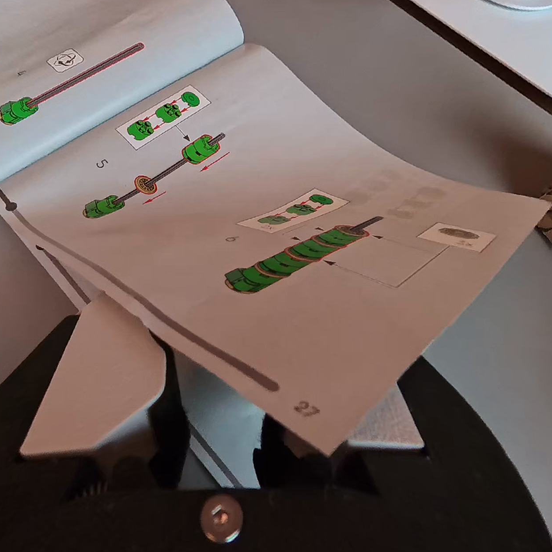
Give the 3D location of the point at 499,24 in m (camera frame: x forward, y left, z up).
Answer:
(0.268, -0.151, 0.175)

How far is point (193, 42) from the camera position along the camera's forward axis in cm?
20.0

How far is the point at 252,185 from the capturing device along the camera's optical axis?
0.182 m

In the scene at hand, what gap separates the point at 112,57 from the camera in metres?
0.185

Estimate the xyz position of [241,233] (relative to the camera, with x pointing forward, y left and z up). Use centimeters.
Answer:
(14.4, 1.5, 1.7)

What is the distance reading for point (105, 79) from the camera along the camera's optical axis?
179 mm

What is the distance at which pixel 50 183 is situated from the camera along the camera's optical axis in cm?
15.8

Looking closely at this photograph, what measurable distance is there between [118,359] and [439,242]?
110 mm

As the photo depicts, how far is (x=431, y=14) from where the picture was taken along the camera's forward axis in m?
0.263

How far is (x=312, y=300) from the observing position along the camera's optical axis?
10.0 centimetres

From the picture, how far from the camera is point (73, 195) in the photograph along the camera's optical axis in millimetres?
159

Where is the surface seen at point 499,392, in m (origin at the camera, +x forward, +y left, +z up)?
(0.168, -0.093, -0.050)

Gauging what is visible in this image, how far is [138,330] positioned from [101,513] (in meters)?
0.044

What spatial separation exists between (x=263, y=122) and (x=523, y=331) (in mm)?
164

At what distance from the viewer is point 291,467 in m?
0.137
